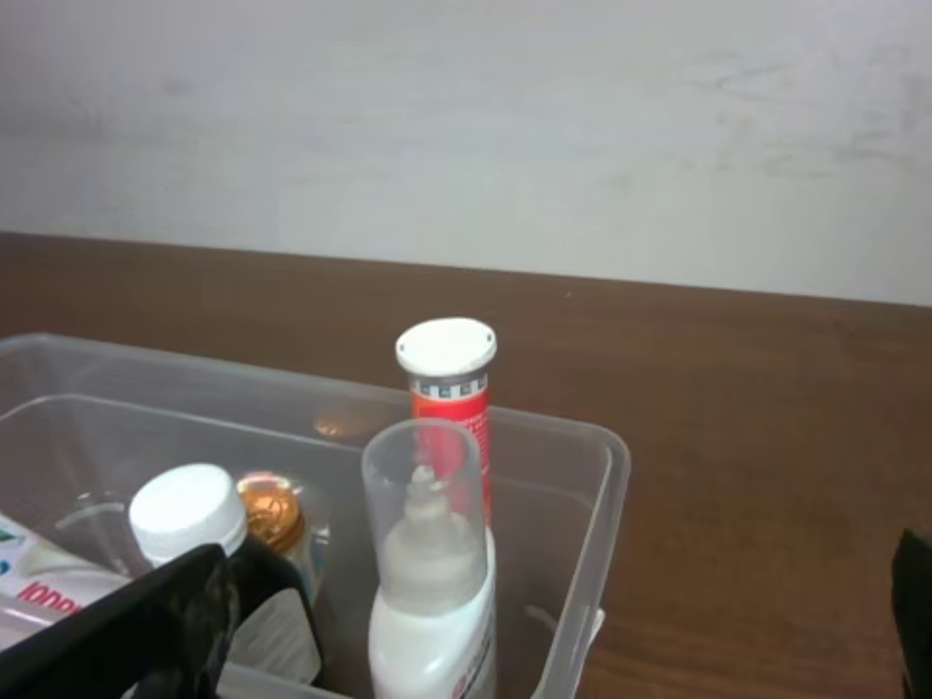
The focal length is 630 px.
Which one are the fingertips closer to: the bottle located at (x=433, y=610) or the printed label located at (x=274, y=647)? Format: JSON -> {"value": "bottle"}
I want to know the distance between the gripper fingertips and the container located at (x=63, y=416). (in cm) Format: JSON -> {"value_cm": 34.4}
